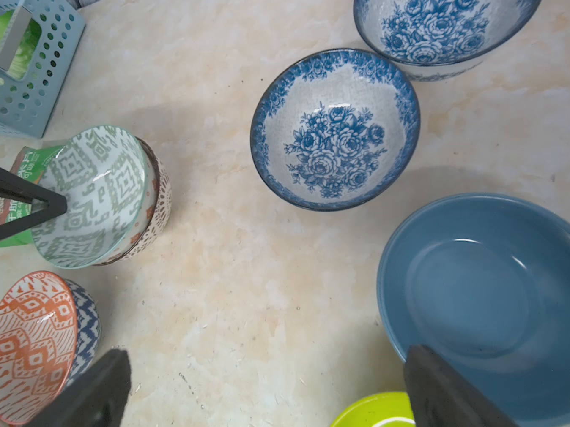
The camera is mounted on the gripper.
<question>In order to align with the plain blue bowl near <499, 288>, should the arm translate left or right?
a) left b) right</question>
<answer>b) right</answer>
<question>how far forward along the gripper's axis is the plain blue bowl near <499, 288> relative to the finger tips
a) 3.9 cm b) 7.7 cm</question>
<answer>b) 7.7 cm</answer>
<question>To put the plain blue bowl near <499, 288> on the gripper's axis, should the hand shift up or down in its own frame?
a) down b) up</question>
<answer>a) down</answer>
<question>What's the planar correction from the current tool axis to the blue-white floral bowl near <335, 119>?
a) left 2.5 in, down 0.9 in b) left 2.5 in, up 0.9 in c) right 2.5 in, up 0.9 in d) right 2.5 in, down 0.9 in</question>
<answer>c) right 2.5 in, up 0.9 in</answer>
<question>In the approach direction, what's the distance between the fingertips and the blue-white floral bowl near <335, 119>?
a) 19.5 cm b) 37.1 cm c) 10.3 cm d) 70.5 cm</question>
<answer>a) 19.5 cm</answer>
